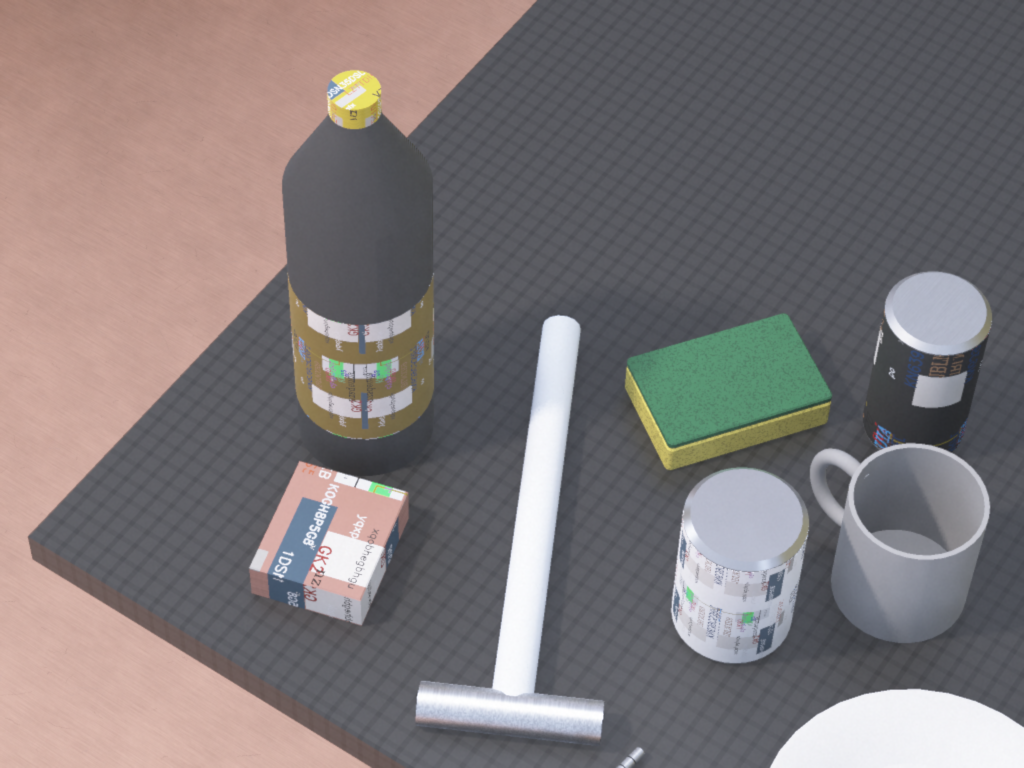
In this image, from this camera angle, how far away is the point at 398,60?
298.4cm

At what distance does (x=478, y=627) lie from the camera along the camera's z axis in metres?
1.704

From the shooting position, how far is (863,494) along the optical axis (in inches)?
66.94

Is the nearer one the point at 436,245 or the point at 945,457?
the point at 945,457

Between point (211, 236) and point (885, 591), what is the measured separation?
1.309 m

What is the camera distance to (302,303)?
1.657 metres

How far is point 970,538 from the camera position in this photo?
1698mm

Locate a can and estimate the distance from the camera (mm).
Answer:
(927, 361), 1697 mm

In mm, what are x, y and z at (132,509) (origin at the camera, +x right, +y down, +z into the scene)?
(-240, 79, 1752)

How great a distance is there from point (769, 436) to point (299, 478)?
30.5 centimetres

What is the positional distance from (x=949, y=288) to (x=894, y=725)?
274 millimetres

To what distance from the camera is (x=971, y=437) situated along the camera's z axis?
5.904ft

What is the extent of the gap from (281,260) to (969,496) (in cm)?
125.4

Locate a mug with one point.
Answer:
(909, 519)

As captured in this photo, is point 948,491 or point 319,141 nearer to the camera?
point 319,141

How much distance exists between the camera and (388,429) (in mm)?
1736

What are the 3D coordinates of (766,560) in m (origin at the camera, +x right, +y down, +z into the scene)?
(0.147, 0.102, 1.607)

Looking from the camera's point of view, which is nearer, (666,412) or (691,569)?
(691,569)

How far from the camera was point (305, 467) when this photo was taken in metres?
1.738
